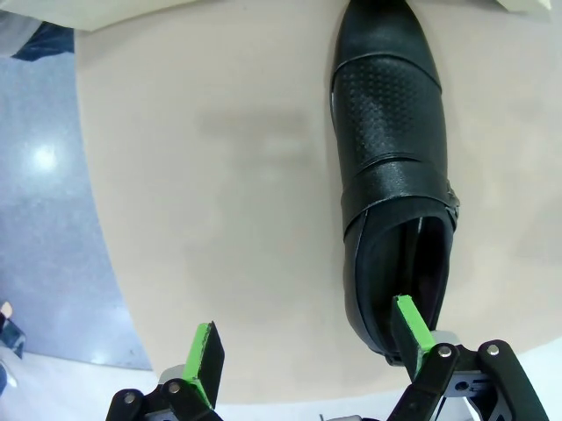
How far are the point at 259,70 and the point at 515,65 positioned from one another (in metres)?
0.232

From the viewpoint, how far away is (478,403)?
0.275 ft

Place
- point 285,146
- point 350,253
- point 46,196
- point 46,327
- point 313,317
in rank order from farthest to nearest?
point 46,327, point 46,196, point 313,317, point 285,146, point 350,253

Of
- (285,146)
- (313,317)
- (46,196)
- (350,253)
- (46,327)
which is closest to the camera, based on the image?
(350,253)

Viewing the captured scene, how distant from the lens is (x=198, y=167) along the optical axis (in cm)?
24.7

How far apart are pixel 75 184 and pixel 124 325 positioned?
71.0 centimetres

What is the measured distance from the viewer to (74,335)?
1.414m

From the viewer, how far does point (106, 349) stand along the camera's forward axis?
1.429 m

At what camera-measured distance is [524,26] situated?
0.192 metres

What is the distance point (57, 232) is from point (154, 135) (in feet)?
4.489

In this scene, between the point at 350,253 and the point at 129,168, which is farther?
the point at 129,168

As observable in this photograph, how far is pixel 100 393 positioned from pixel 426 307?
1982 mm

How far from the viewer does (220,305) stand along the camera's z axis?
29.2cm

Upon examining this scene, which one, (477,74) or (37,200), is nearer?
(477,74)

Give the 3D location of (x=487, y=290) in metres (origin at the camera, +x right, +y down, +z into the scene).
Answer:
(0.213, 0.067, 0.288)

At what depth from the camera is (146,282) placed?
0.285m

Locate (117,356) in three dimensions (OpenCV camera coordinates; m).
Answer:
(-0.914, 0.689, 1.443)

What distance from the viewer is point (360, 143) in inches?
7.24

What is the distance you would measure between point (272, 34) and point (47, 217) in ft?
4.828

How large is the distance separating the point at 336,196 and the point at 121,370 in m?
1.681

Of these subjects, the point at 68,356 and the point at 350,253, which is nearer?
the point at 350,253

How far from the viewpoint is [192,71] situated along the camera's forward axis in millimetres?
221

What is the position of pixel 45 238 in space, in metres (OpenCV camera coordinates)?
(-1.166, 0.047, 1.220)
